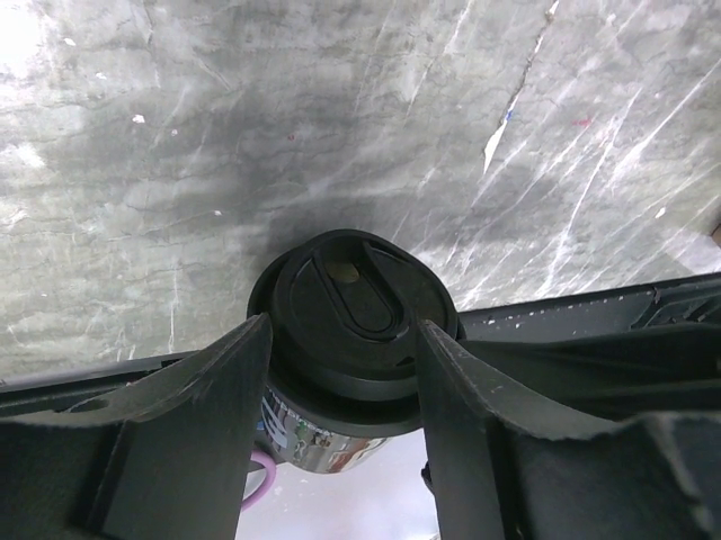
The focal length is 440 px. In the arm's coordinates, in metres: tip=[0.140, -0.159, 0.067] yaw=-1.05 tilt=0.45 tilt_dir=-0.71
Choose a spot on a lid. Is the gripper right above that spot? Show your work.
Lid: at (352, 295)
Where the gripper would land: (302, 254)
Error right in the image ~ 0.014 m
Error up in the image ~ -0.014 m
Image right, in the arm's axes = (cos(yaw), sin(yaw)) = (cos(-1.05), sin(-1.05)) = (0.498, -0.867)
Image up, in the arm's axes = (-sin(yaw), cos(yaw)) = (0.867, 0.498)
Move = error right * image right + error up * image up = 0.014 * (0.498, -0.867) + (-0.014) * (0.867, 0.498) = (-0.005, -0.019) m
Goal = tip + move = (0.140, -0.159) + (-0.005, -0.019) = (0.135, -0.178) m
Length of the move = sqrt((-0.005)**2 + (-0.019)**2) = 0.01965 m
Lined up (within 0.02 m)? 0.01965 < 0.02, so yes
